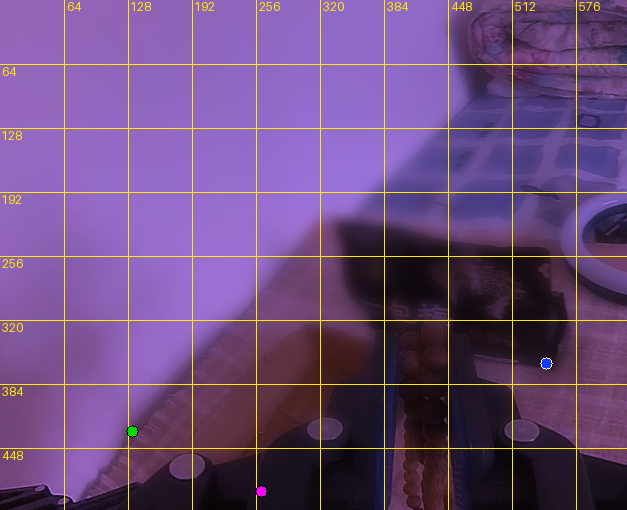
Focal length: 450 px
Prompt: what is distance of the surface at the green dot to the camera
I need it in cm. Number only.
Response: 53.4

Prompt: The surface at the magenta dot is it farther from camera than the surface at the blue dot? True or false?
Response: false

